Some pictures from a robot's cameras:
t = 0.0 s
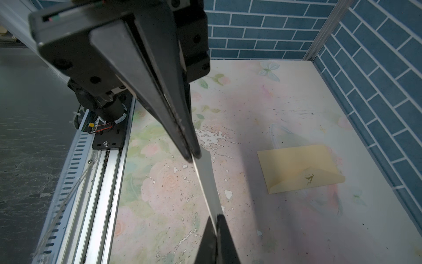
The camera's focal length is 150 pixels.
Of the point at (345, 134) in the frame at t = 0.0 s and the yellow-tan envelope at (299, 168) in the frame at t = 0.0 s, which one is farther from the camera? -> The more distant is the point at (345, 134) in the frame at t = 0.0 s.
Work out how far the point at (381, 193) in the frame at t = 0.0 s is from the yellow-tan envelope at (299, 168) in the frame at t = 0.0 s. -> About 0.231 metres apart.
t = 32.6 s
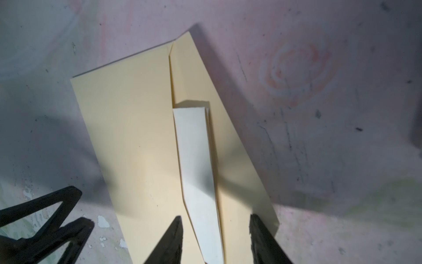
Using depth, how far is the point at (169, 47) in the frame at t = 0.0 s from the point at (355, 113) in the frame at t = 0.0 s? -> ~0.698 metres
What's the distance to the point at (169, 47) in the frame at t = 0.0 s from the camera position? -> The camera is 0.081 metres from the point at (169, 47) in the frame at t = 0.0 s.
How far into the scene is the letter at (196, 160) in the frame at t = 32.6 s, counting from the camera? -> The depth is 0.111 metres.
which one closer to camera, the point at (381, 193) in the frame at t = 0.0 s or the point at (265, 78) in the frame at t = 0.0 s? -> Closer: the point at (381, 193) in the frame at t = 0.0 s
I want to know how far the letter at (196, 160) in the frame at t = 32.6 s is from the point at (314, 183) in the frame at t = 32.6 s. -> Approximately 0.079 metres.
